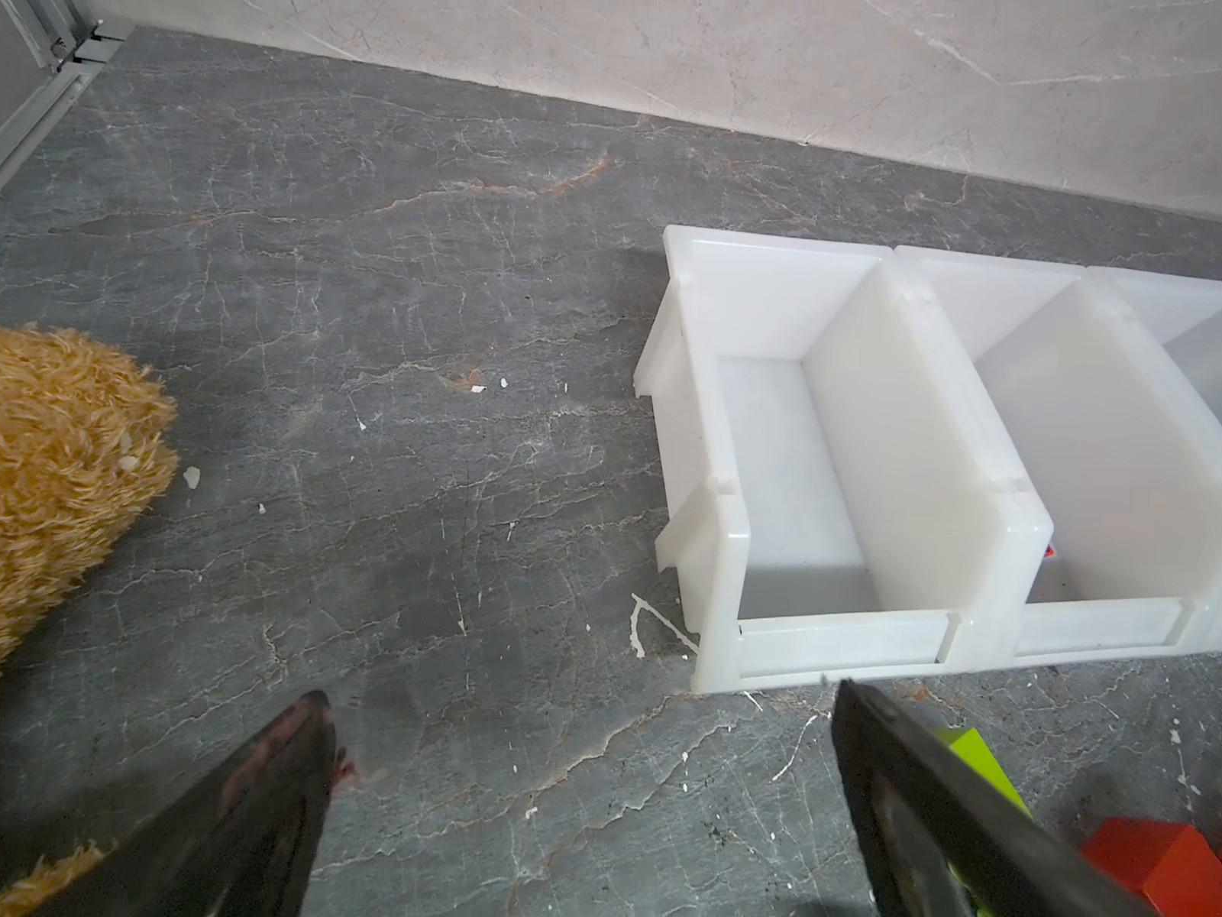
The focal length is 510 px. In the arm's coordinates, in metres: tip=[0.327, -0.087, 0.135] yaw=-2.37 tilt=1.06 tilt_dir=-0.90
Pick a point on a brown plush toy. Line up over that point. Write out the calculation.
Brown plush toy: at (14, 456)
Going straight down, the gripper lands at: (537, 768)
Gap right in the image ≈ -0.154 m
Gap up in the image ≈ 0.065 m
Image right, in the arm's axes = (cos(yaw), sin(yaw)) = (cos(-2.37), sin(-2.37)) = (-0.717, -0.697)
Image up, in the arm's axes = (-sin(yaw), cos(yaw)) = (0.697, -0.717)
Move = gap right × image right + gap up × image up = -0.154 × (-0.717, -0.697) + 0.065 × (0.697, -0.717) = (0.156, 0.061) m
Target = tip + move = (0.327, -0.087) + (0.156, 0.061) = (0.483, -0.026) m
Distance to move = √(0.156² + 0.061²) = 0.168 m
Lined up before moving (within 0.02 m)? 0.168 ≥ 0.02, so no
